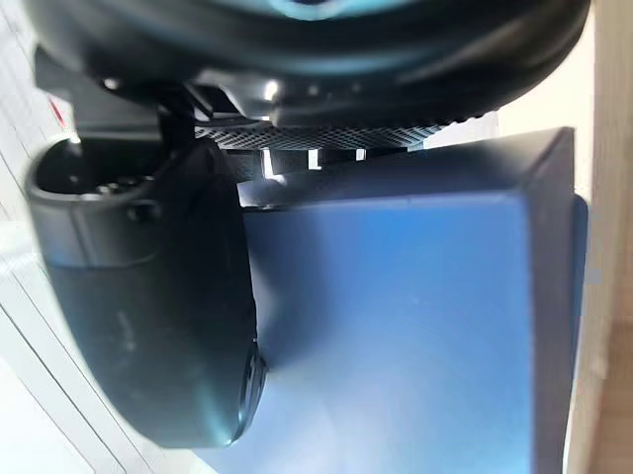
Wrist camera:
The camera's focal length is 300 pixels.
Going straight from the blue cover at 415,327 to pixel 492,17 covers 5 cm.
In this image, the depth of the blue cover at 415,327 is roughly 6 cm.
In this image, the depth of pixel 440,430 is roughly 7 cm.
